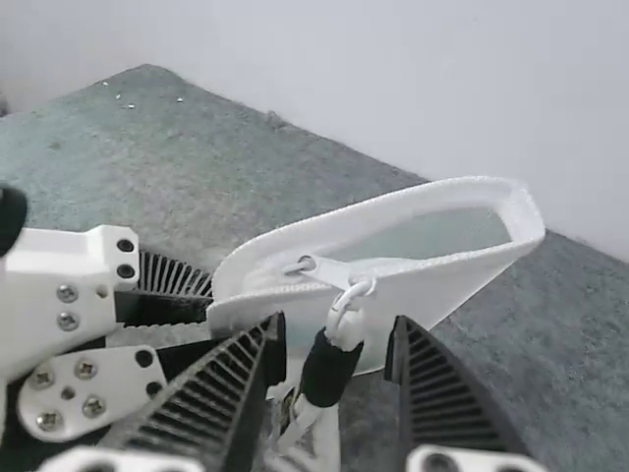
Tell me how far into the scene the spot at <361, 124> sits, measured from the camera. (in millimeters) I'd estimate 512mm.
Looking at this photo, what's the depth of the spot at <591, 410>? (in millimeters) It's 317mm away.
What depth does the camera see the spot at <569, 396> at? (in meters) Depth: 0.323m.
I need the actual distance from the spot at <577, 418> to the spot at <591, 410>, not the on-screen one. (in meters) They're about 0.014m apart.
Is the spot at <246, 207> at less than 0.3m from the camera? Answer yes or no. No.
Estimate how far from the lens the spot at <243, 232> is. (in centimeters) About 42.2cm.
